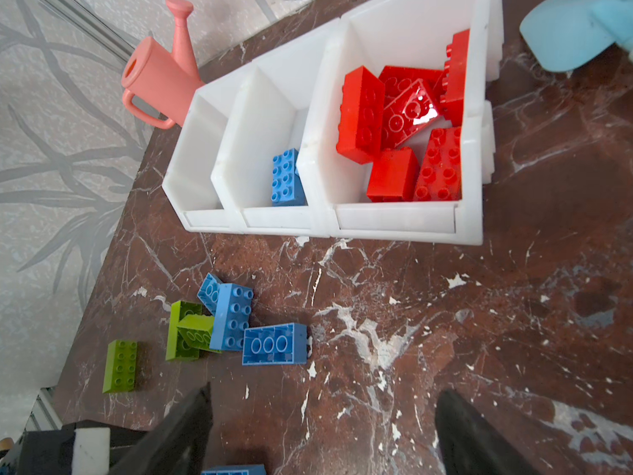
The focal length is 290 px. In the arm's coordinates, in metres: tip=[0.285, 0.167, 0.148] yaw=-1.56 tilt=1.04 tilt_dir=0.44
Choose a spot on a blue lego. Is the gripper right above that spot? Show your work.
Blue lego: at (232, 314)
Where the gripper would land: (431, 388)
Offset right in the image: about -0.187 m
Offset up in the image: about 0.066 m
Image right, in the arm's axes = (cos(yaw), sin(yaw)) = (cos(-1.56), sin(-1.56)) = (0.011, -1.000)
Image up, in the arm's axes = (-sin(yaw), cos(yaw)) = (1.000, 0.011)
Move = offset right * image right + offset up * image up = -0.187 * (0.011, -1.000) + 0.066 * (1.000, 0.011) = (0.064, 0.188) m
Target = tip + move = (0.285, 0.167) + (0.064, 0.188) = (0.349, 0.355) m
Distance to move = sqrt(0.064^2 + 0.188^2) = 0.199 m
Lined up (within 0.02 m)? 0.199 >= 0.02, so no
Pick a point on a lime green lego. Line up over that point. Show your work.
Lime green lego: at (122, 349)
Where the gripper would land: (431, 388)
Offset right in the image: about -0.426 m
Offset up in the image: about 0.047 m
Image right, in the arm's axes = (cos(yaw), sin(yaw)) = (cos(-1.56), sin(-1.56)) = (0.011, -1.000)
Image up, in the arm's axes = (-sin(yaw), cos(yaw)) = (1.000, 0.011)
Move = offset right * image right + offset up * image up = -0.426 * (0.011, -1.000) + 0.047 * (1.000, 0.011) = (0.042, 0.427) m
Target = tip + move = (0.285, 0.167) + (0.042, 0.427) = (0.327, 0.594) m
Distance to move = sqrt(0.042^2 + 0.427^2) = 0.429 m
Already lined up (within 0.02 m)? 0.429 >= 0.02, so no
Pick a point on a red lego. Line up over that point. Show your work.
Red lego: at (364, 90)
Where the gripper would land: (431, 388)
Offset right in the image: about 0.003 m
Offset up in the image: about 0.199 m
Image right, in the arm's axes = (cos(yaw), sin(yaw)) = (cos(-1.56), sin(-1.56)) = (0.011, -1.000)
Image up, in the arm's axes = (-sin(yaw), cos(yaw)) = (1.000, 0.011)
Move = offset right * image right + offset up * image up = 0.003 * (0.011, -1.000) + 0.199 * (1.000, 0.011) = (0.199, -0.001) m
Target = tip + move = (0.285, 0.167) + (0.199, -0.001) = (0.484, 0.166) m
Distance to move = sqrt(0.199^2 + (-0.001)^2) = 0.199 m
Already lined up (within 0.02 m)? 0.199 >= 0.02, so no
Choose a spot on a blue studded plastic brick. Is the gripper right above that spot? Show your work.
Blue studded plastic brick: at (274, 344)
Where the gripper would land: (431, 388)
Offset right in the image: about -0.129 m
Offset up in the image: about 0.034 m
Image right, in the arm's axes = (cos(yaw), sin(yaw)) = (cos(-1.56), sin(-1.56)) = (0.011, -1.000)
Image up, in the arm's axes = (-sin(yaw), cos(yaw)) = (1.000, 0.011)
Move = offset right * image right + offset up * image up = -0.129 * (0.011, -1.000) + 0.034 * (1.000, 0.011) = (0.033, 0.129) m
Target = tip + move = (0.285, 0.167) + (0.033, 0.129) = (0.318, 0.296) m
Distance to move = sqrt(0.033^2 + 0.129^2) = 0.133 m
Lined up (within 0.02 m)? 0.133 >= 0.02, so no
